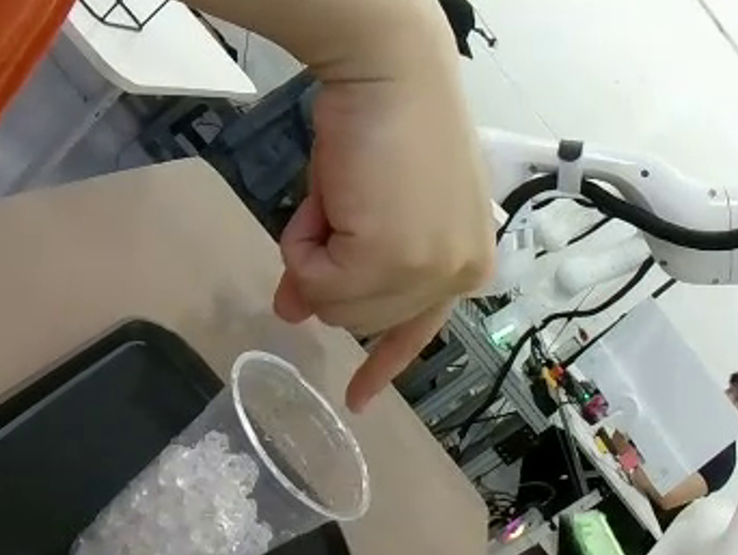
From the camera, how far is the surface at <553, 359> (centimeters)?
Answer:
It's about 282.3 cm away.
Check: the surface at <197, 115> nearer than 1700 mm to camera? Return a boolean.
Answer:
false
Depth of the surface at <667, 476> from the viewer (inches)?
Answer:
The depth is 93.6 in.
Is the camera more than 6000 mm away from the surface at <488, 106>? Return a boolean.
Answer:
false
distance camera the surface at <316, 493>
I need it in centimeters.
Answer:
Roughly 35.9 cm.
